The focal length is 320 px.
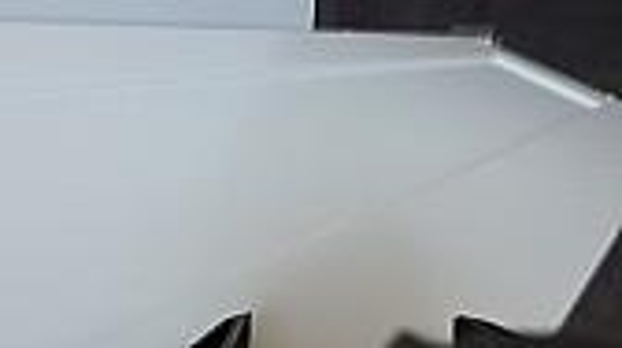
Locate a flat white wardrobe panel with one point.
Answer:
[279,168]

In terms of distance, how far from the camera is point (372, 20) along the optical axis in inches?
40.33

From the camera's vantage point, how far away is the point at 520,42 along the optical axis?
2.400 feet
